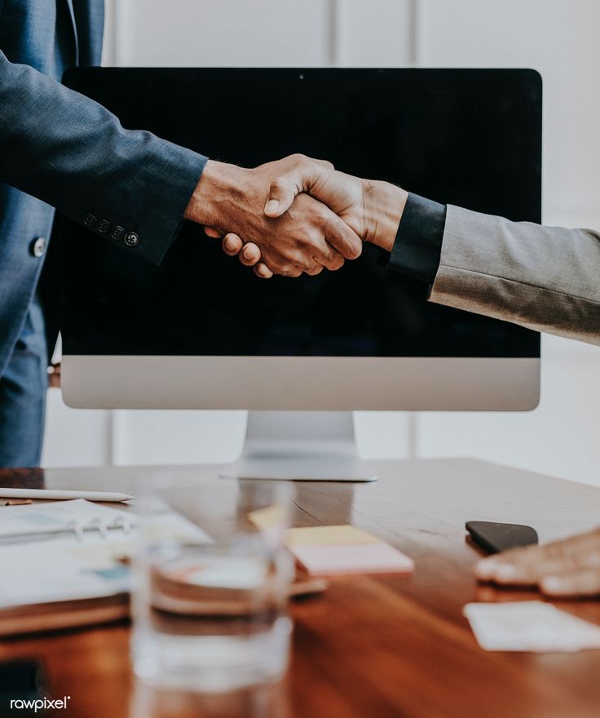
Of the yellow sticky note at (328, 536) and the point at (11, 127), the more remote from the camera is the point at (11, 127).
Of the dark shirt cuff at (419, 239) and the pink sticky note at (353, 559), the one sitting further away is the dark shirt cuff.
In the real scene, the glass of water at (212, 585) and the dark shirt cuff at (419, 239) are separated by 0.65m, point to point.
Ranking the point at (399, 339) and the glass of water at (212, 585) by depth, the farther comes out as the point at (399, 339).
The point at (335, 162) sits 1.25m from the camera.
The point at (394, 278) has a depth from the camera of 1.25m.
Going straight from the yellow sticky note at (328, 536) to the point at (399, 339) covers 0.41m.
